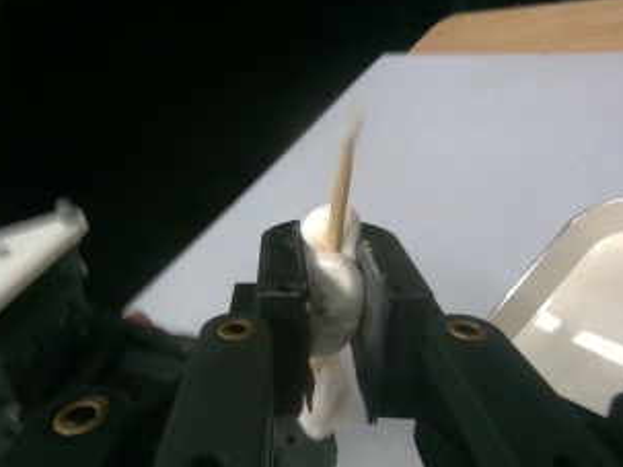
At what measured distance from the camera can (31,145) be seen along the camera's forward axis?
842 mm

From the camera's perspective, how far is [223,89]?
0.998m

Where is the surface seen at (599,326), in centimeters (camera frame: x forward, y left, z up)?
(21.6, -13.4, -4.3)

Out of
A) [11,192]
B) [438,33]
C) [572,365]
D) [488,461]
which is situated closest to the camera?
[488,461]

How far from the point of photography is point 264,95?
1.051 m

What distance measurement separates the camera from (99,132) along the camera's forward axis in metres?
0.894

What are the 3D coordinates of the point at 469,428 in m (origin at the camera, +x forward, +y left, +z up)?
(0.057, -0.020, -0.024)

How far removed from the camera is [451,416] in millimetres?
65

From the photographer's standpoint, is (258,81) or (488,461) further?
(258,81)

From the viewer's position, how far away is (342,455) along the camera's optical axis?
24.1cm

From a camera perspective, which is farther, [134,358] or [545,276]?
[545,276]

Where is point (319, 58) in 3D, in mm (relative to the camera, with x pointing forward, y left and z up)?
(1096, -18, 427)

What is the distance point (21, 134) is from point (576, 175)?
923 mm

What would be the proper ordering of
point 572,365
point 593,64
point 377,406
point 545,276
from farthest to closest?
point 593,64
point 545,276
point 572,365
point 377,406

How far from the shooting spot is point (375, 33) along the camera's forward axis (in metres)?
1.161

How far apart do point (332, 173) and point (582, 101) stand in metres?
0.203

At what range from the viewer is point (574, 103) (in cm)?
32.0

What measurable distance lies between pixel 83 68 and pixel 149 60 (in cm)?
13.0

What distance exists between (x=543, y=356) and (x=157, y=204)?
2.984ft

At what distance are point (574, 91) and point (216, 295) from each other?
32.2cm

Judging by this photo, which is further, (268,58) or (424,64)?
(268,58)

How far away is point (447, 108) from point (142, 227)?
0.782m

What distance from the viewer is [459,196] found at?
0.320 m
